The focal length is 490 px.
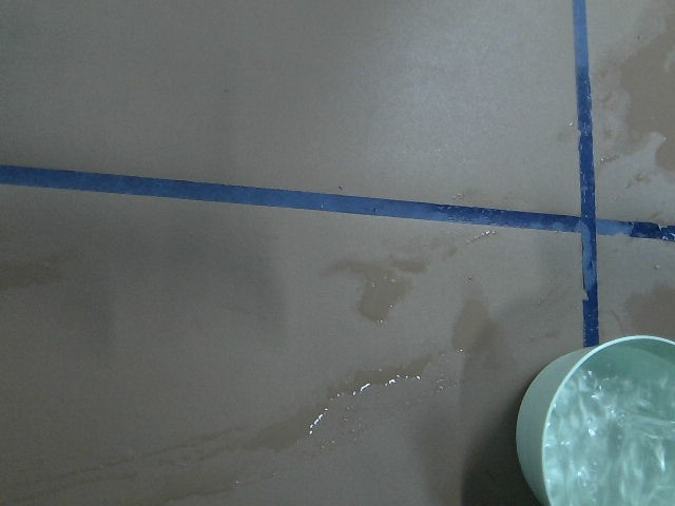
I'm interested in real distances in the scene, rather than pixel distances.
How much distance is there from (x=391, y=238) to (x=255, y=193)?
0.263ft

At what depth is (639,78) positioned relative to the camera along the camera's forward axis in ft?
1.065

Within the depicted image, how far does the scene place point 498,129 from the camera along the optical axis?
300 millimetres

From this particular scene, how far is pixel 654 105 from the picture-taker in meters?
0.324

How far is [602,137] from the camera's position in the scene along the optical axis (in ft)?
1.029

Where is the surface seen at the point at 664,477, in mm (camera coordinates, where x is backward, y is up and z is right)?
(-276, -126, 186)

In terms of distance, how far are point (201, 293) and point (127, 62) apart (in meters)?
0.131

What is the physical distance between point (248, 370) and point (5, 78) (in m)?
0.195

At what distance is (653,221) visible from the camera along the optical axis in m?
0.314

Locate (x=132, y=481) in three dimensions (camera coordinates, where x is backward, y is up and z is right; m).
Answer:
(-0.240, -0.111, -0.101)

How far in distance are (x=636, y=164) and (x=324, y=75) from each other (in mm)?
208

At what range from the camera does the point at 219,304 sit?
0.846 ft

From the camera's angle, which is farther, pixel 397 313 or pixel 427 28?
pixel 427 28

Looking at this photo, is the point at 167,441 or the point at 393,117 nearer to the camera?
the point at 167,441

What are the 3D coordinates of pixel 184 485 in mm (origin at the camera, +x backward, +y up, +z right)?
(-245, -115, -77)

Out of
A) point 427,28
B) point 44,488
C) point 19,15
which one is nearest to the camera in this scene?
point 44,488

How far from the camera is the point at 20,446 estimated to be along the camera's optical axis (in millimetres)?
233

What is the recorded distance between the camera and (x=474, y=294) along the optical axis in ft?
0.933

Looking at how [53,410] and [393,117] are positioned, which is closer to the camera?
[53,410]

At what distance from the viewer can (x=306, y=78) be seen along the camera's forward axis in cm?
28.1

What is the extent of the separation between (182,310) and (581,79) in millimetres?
283

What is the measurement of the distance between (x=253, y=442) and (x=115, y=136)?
17.5 cm

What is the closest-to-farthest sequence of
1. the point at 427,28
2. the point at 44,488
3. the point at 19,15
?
the point at 44,488
the point at 19,15
the point at 427,28
